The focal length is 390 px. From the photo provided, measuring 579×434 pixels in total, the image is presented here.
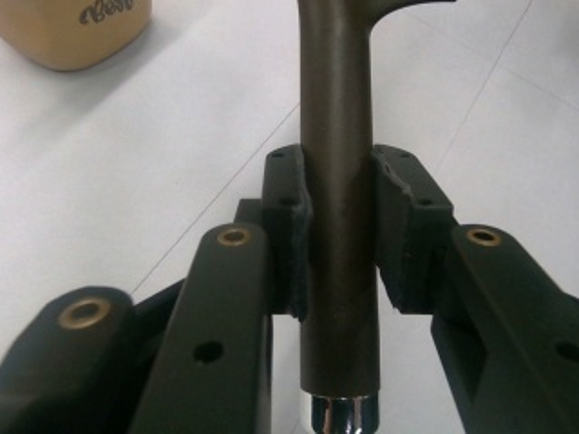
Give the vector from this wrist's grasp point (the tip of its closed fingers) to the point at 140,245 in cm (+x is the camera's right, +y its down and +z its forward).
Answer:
(-8.2, 1.8, 8.6)

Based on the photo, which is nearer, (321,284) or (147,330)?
(147,330)

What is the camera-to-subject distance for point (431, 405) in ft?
0.57

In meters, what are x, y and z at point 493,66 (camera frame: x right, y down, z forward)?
(0.148, -0.110, 0.276)

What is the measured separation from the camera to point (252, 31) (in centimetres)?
26.1

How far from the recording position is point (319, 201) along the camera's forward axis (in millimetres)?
99

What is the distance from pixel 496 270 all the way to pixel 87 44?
230 millimetres

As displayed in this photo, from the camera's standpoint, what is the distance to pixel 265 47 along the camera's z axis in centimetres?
25.6

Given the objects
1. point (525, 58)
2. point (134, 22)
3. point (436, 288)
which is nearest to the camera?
point (436, 288)

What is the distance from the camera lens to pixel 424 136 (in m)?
0.24

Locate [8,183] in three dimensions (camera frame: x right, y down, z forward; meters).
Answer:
(-0.137, -0.016, 0.198)

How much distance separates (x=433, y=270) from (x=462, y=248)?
0.01 meters

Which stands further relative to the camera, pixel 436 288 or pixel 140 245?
pixel 140 245

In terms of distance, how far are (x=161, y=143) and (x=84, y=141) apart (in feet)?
0.13

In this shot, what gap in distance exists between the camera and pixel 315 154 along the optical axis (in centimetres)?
9.9

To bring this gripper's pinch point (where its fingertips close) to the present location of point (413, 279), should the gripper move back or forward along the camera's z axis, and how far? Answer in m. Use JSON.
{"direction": "back", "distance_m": 0.023}

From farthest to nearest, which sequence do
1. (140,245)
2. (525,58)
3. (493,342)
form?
1. (525,58)
2. (140,245)
3. (493,342)

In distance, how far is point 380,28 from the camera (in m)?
0.28

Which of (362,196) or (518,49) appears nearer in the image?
(362,196)

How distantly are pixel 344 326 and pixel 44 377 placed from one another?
0.06 meters

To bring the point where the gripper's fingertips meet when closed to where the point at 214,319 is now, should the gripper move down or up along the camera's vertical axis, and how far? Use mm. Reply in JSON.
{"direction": "down", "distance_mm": 20}

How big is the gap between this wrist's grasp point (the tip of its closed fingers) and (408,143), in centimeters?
14.9

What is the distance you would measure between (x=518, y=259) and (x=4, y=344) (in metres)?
0.19

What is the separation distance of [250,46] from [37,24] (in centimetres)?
11.5

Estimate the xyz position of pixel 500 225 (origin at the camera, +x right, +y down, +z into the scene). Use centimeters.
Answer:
(12.2, 0.5, 22.0)

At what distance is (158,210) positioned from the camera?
0.20m

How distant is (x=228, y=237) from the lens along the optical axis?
82mm
